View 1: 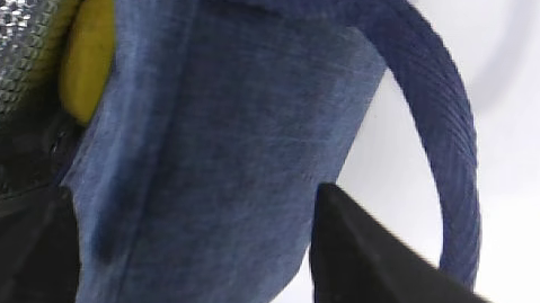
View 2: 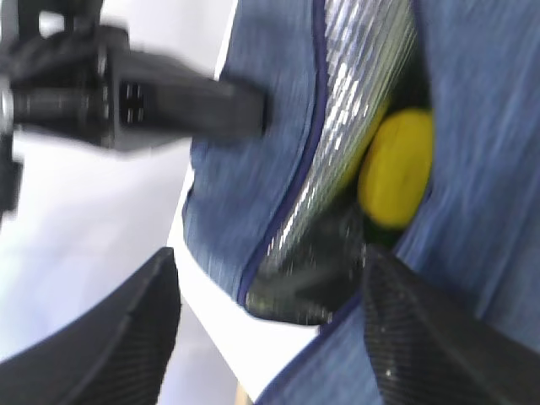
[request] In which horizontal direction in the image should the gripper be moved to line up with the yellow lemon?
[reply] right
